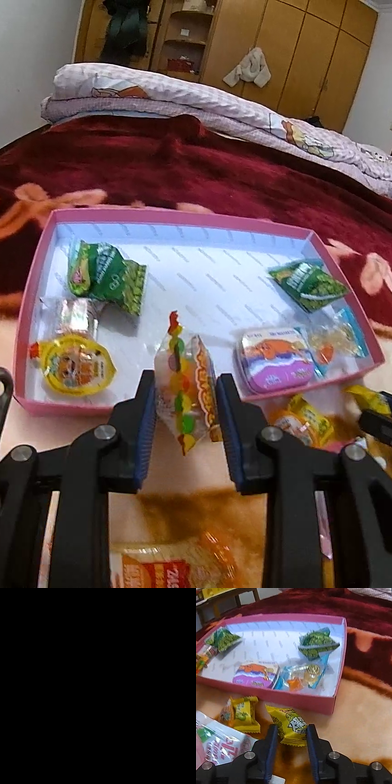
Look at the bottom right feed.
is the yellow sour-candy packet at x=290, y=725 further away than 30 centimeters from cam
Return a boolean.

False

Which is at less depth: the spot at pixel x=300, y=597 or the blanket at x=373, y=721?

blanket at x=373, y=721

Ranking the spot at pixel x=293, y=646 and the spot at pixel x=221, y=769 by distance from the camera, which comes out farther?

spot at pixel x=293, y=646

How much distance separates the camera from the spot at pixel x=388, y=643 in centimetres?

19.8

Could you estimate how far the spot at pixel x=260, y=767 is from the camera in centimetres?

6.8

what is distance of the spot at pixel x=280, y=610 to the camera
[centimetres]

38.9

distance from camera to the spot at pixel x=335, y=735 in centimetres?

12.8

